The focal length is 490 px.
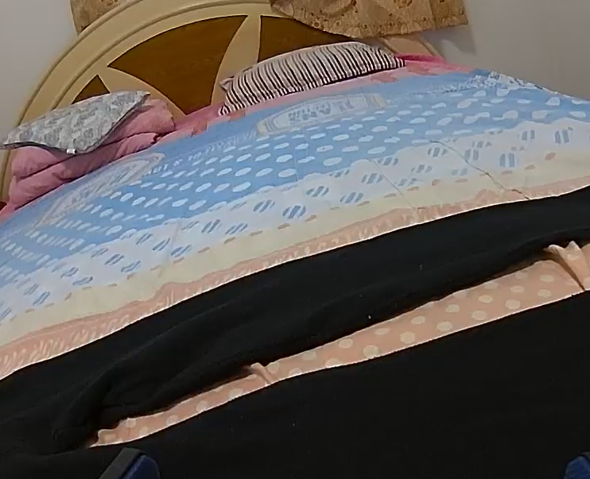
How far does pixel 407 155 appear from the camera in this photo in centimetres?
72.3

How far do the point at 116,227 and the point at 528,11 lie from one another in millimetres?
1963

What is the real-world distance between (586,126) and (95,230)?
859 mm

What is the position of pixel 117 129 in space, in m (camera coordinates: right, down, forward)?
(-0.584, -0.369, 1.516)

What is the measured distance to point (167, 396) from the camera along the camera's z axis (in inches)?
14.28

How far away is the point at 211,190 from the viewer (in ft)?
2.777

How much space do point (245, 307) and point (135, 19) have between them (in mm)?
1778

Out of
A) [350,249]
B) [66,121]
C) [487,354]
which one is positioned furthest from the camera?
[66,121]

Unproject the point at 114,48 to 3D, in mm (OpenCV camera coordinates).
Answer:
(-751, -797, 1818)

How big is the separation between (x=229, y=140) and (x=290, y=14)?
3.031 feet

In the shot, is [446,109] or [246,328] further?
[446,109]

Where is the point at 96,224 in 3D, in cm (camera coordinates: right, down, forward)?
(-38.8, -3.9, 90.8)

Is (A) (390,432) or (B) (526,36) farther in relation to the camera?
(B) (526,36)

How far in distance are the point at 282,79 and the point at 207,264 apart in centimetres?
125.0

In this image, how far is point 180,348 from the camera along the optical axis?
0.403 m

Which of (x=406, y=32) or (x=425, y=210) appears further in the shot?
(x=406, y=32)

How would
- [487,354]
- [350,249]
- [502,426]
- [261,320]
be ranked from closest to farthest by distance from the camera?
[502,426] → [487,354] → [261,320] → [350,249]

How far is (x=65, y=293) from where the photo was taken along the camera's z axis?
638 mm

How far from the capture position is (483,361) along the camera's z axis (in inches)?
11.20

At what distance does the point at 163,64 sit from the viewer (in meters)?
1.866

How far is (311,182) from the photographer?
720mm

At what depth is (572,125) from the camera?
2.246 ft

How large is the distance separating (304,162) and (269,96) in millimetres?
897
